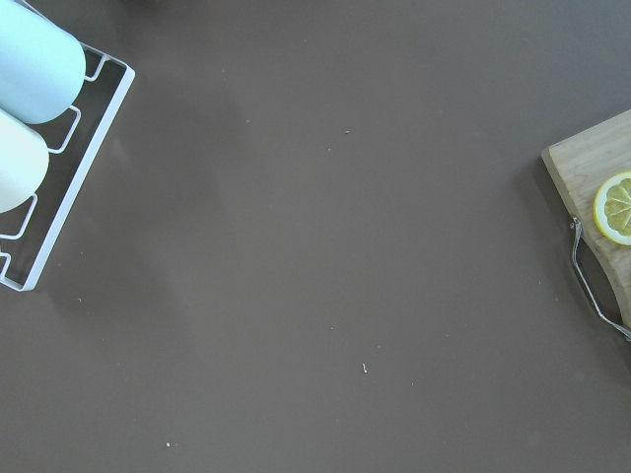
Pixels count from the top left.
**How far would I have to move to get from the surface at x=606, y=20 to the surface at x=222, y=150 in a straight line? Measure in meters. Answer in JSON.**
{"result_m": 0.356}

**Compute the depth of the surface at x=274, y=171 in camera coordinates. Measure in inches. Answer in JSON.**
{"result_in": 16.2}

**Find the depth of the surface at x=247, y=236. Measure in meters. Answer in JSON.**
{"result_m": 0.410}

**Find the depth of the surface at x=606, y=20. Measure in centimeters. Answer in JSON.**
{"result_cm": 39.6}

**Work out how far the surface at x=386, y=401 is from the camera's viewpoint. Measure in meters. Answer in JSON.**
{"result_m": 0.394}

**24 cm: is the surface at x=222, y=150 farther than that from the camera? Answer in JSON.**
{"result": true}

